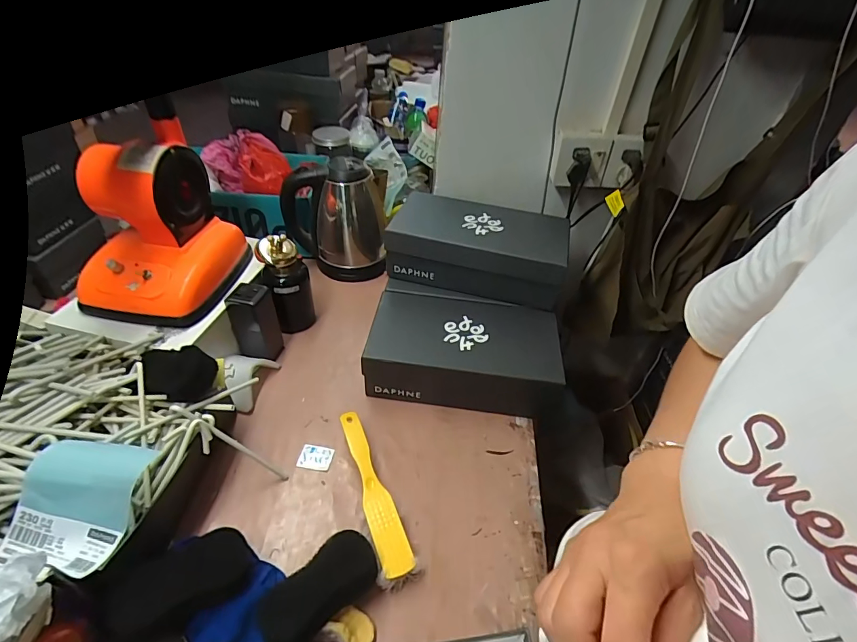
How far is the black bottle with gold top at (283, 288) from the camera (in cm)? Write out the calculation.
Opposite edges: (269, 234), (306, 329)
Real span across the line of sight ≈ 17.2 cm
Span in pixels = √((306 − 269)² + (329 − 234)²) = 102 px
Focal length ≈ 430 px
Distance = focal length × real span ÷ span in pixels = 430 × 17.2 ÷ 102 = 72.5 cm
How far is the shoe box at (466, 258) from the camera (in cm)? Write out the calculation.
Opposite edges: (385, 230), (567, 267)
Real span across the line of sight ≈ 32.7 cm
Span in pixels = √((567 − 385)² + (267 − 230)²) = 186 px
Distance = focal length × real span ÷ span in pixels = 430 × 32.7 ÷ 186 = 75.6 cm
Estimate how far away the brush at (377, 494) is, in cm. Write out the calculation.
Opposite edges: (354, 411), (400, 583)
Real span across the line of sight ≈ 22.9 cm
Span in pixels = √((400 − 354)² + (583 − 411)²) = 178 px
Distance = focal length × real span ÷ span in pixels = 430 × 22.9 ÷ 178 = 55.3 cm
